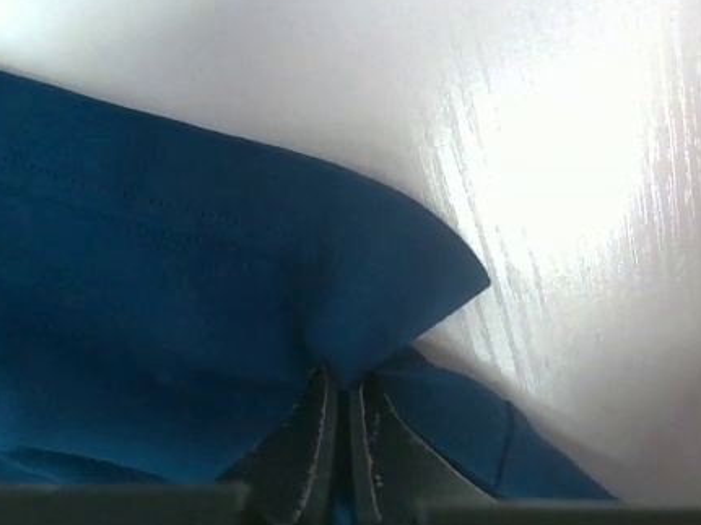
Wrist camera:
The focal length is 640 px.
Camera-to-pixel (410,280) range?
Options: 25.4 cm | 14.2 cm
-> 14.2 cm
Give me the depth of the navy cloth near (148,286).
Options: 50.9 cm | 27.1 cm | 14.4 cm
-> 14.4 cm
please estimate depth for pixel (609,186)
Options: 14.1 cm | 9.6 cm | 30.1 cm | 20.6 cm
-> 14.1 cm
